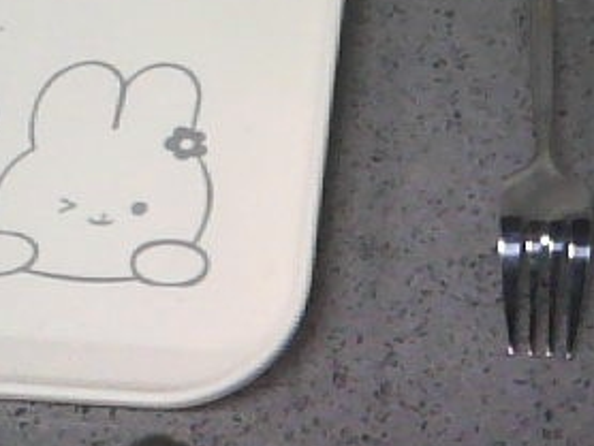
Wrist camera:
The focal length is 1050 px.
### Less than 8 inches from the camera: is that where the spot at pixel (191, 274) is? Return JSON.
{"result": false}

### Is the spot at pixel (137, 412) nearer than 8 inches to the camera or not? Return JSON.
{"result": false}

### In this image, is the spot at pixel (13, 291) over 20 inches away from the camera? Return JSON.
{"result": false}

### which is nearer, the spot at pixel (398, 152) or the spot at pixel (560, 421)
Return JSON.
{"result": "spot at pixel (560, 421)"}

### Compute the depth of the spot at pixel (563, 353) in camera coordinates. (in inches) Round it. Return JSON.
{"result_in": 10}

